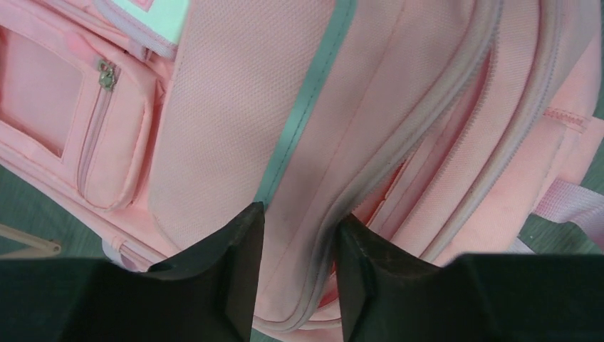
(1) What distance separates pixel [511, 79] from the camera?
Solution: Approximately 129 millimetres.
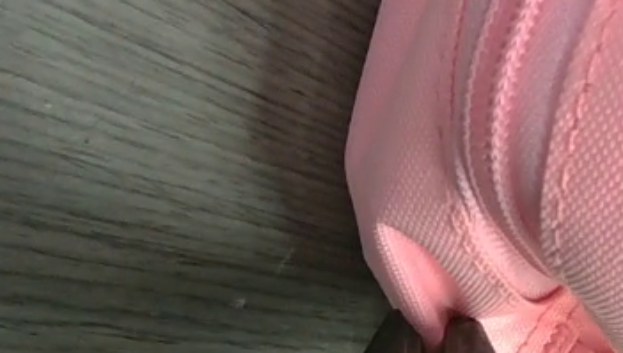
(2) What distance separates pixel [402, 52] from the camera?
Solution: Approximately 123 millimetres.
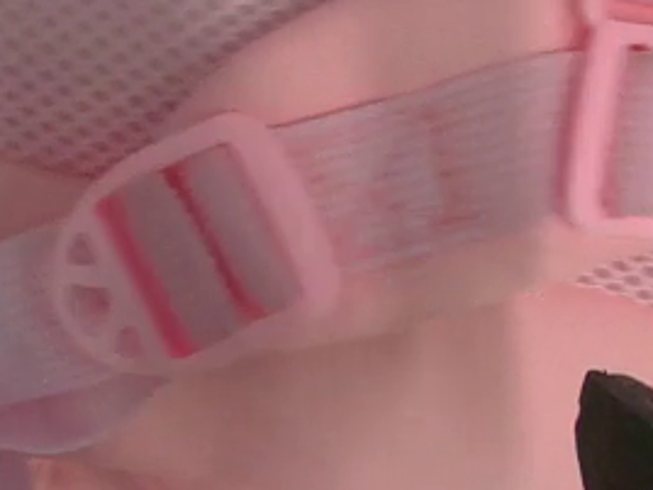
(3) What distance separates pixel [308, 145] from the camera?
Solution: Approximately 159 millimetres.
